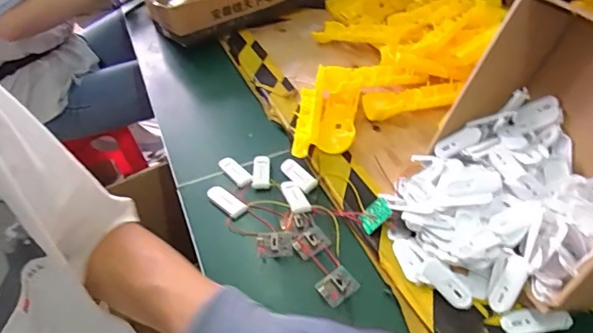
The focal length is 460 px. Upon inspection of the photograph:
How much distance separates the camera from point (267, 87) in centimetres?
71.4

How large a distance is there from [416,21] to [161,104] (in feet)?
1.519

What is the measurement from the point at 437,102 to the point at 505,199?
0.224 metres

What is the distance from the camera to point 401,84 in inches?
26.25

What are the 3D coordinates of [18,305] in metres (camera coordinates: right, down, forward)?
(-0.195, 0.097, 0.322)

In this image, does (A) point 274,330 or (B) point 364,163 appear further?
(B) point 364,163

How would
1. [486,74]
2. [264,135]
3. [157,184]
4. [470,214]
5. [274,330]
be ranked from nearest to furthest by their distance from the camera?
[274,330], [470,214], [486,74], [264,135], [157,184]

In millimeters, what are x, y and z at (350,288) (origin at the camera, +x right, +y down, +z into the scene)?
(51, 116, 438)

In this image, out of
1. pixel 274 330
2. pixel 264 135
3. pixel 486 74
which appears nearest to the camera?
pixel 274 330

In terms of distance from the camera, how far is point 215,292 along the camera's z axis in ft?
1.044

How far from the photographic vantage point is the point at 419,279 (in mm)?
414

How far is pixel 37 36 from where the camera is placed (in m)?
1.064

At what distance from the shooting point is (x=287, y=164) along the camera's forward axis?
0.576 metres

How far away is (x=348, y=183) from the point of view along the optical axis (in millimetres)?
531

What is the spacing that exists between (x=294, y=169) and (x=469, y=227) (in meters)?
0.223

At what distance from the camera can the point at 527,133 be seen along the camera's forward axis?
45.3 cm

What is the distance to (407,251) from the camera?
0.439 m

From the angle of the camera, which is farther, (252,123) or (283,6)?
(283,6)

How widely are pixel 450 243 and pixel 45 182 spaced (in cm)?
33.9

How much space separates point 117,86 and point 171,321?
105.5 cm

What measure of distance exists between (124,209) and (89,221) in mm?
53

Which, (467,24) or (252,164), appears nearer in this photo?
(252,164)

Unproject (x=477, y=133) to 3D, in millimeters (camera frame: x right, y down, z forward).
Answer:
(189, -34, 480)
